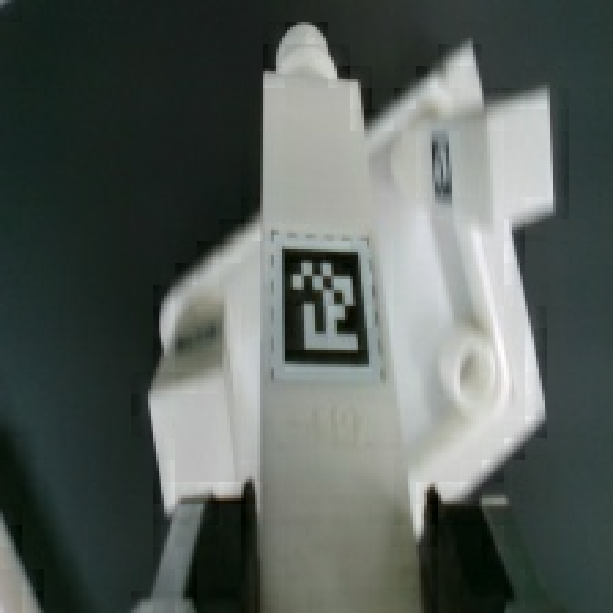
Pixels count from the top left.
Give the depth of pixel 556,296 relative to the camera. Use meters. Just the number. 0.36
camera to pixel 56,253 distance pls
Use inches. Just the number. 11
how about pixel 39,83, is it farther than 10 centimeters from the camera Yep
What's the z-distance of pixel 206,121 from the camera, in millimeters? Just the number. 292
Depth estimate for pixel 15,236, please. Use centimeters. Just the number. 28
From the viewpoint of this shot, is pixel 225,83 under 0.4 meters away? Yep
